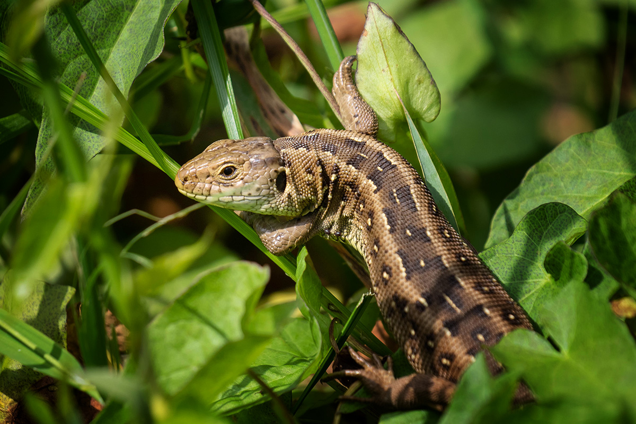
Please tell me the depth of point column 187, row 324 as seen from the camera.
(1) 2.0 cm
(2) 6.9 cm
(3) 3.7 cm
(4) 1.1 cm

(2) 6.9 cm

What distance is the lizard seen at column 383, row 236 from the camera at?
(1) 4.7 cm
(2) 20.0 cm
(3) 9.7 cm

(3) 9.7 cm

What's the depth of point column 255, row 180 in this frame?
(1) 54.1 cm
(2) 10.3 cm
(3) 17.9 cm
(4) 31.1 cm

(2) 10.3 cm

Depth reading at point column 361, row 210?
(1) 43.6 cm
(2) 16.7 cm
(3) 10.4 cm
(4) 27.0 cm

(3) 10.4 cm

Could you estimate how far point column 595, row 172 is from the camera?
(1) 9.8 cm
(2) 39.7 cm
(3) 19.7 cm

(1) 9.8 cm

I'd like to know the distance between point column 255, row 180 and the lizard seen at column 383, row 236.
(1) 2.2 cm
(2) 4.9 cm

(1) 2.2 cm

